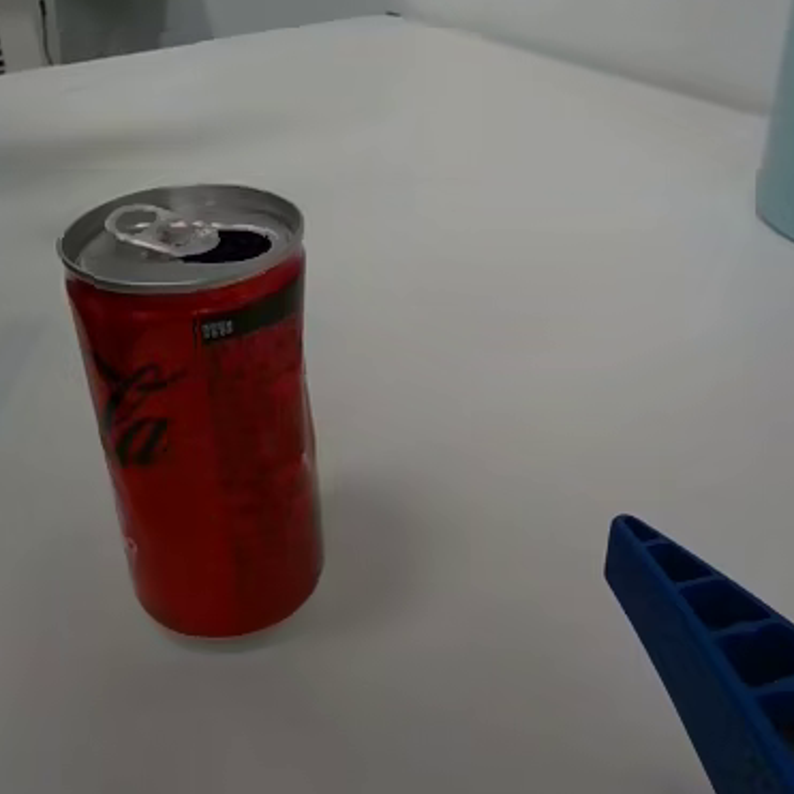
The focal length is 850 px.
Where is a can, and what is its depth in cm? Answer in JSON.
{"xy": [191, 337], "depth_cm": 16.3}
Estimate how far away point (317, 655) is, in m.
0.205
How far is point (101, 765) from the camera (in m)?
0.183
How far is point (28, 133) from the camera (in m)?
0.606
